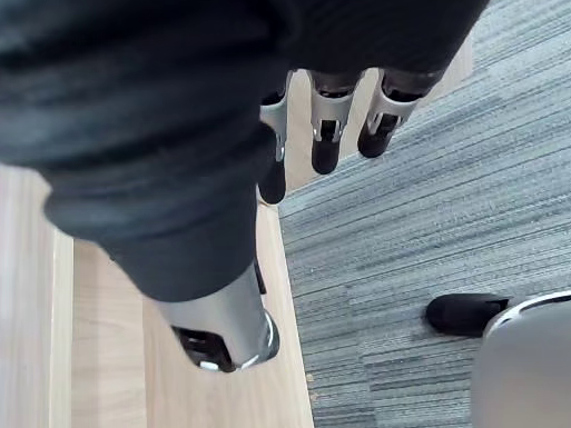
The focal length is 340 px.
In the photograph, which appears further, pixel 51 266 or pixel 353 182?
pixel 353 182

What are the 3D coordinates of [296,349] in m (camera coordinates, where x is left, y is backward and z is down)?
(-0.023, -0.648, 0.273)

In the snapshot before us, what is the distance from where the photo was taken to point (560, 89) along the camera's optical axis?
58.4 cm

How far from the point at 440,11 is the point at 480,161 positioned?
0.622 meters

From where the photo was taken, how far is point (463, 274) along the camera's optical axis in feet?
1.837

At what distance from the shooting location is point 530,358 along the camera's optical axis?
0.146m

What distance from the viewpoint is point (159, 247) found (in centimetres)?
6.7

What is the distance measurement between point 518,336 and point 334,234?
53.7 cm

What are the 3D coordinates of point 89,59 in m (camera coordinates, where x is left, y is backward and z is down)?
(0.027, -0.047, -0.021)

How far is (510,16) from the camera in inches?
26.25

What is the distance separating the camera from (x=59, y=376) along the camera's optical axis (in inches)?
9.99

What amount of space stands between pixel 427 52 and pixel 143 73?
0.068 metres

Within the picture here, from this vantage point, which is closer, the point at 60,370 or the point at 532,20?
the point at 60,370

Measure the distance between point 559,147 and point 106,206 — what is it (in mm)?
694

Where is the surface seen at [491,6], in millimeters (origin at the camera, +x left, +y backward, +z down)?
(-399, -690, -402)

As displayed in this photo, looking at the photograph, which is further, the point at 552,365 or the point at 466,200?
the point at 466,200

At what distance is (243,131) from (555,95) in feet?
2.358

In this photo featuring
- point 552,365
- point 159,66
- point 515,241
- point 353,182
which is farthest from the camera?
point 353,182

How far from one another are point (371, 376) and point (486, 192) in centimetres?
37.5

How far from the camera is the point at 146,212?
0.061 metres

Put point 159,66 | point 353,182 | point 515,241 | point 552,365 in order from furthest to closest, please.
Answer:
point 353,182 → point 515,241 → point 552,365 → point 159,66

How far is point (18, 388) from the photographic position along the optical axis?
0.261m

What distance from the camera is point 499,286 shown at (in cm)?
53.1
